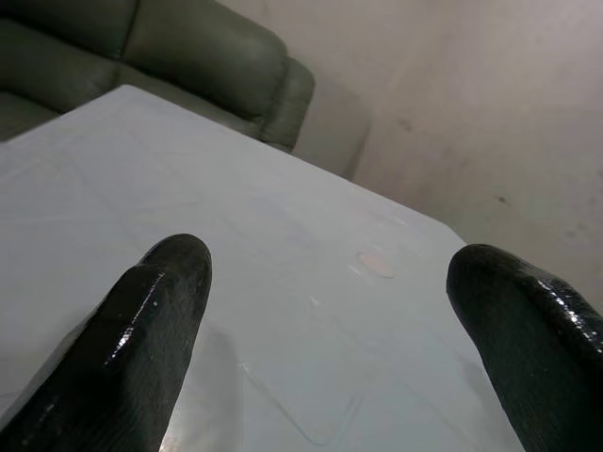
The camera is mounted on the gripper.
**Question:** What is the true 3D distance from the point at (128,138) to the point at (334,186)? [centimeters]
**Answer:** around 38.4 centimeters

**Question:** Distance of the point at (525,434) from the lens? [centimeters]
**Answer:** around 7.3 centimeters

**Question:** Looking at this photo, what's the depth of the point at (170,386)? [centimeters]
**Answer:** around 7.6 centimeters

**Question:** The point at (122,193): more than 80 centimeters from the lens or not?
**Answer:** no

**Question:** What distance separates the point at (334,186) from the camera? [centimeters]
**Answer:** around 72.2 centimeters

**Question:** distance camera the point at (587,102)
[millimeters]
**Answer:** around 852 millimeters

